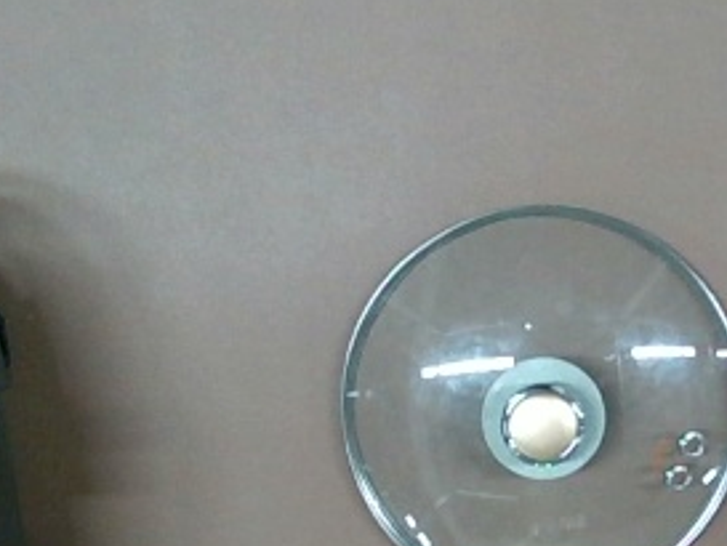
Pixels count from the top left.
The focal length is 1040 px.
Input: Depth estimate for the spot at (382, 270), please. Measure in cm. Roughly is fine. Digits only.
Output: 62
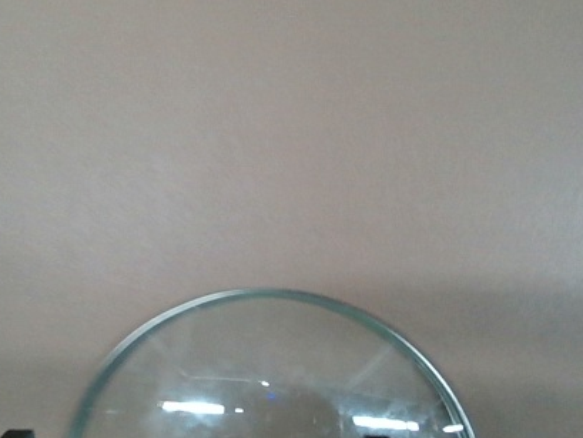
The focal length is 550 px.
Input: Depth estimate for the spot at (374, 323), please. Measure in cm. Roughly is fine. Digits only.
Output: 31
